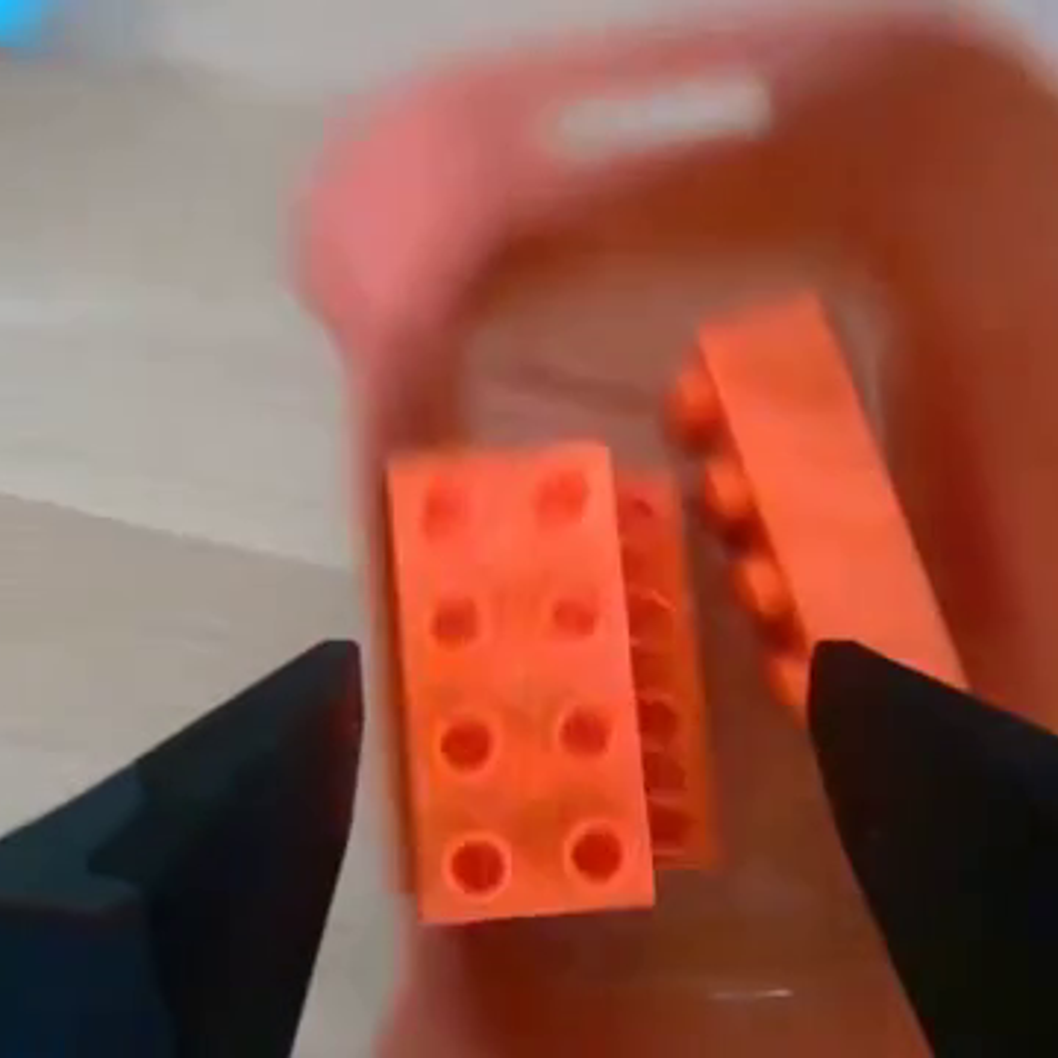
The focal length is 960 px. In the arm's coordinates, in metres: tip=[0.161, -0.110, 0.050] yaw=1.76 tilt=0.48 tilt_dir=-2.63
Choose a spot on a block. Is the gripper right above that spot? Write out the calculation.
Block: at (521, 739)
Spot straight below the gripper: (614, 669)
Offset right in the picture ≈ -0.013 m
Offset up in the picture ≈ -0.010 m
Picture right, in the arm's axes = (cos(yaw), sin(yaw)) = (cos(1.76), sin(1.76)) = (-0.188, 0.982)
Picture up, in the arm's axes = (-sin(yaw), cos(yaw)) = (-0.982, -0.188)
Move = offset right × picture right + offset up × picture up = -0.013 × (-0.188, 0.982) + (-0.010) × (-0.982, -0.188) = (0.012, -0.011) m
New position = tip + move = (0.161, -0.110) + (0.012, -0.011) = (0.173, -0.121) m
Distance to move = √(0.012² + (-0.011)²) = 0.016 m
Lined up (within 0.02 m)? 0.016 < 0.02, so yes
